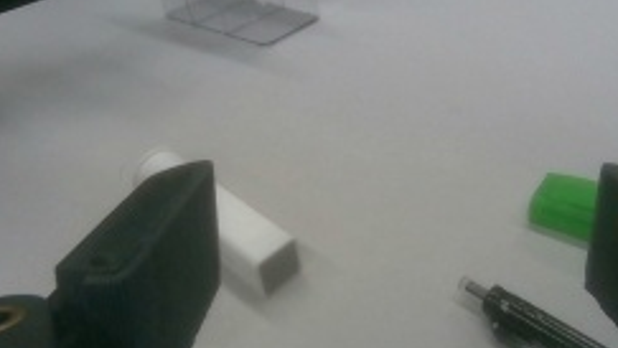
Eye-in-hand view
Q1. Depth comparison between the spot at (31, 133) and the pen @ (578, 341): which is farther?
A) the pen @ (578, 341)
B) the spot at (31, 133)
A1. B)

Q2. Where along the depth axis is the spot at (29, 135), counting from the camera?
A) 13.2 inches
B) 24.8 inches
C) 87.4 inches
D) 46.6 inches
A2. A)

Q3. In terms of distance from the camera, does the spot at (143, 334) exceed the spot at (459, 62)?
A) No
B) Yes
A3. A)

